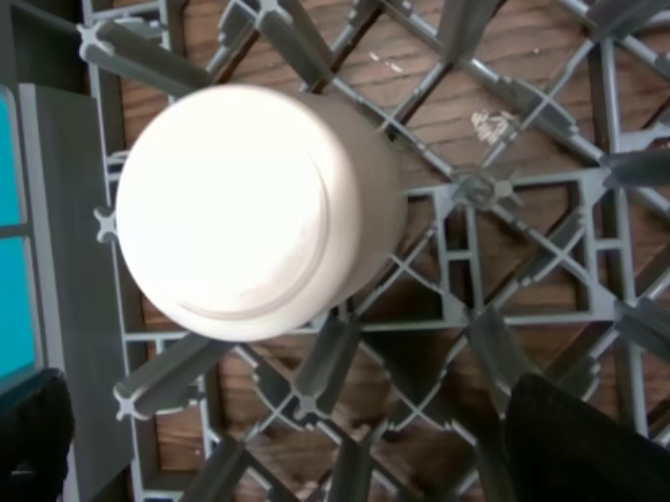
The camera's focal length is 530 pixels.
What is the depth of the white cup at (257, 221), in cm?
11.3
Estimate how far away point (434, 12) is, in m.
0.21
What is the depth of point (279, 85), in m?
0.23
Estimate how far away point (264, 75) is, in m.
0.23
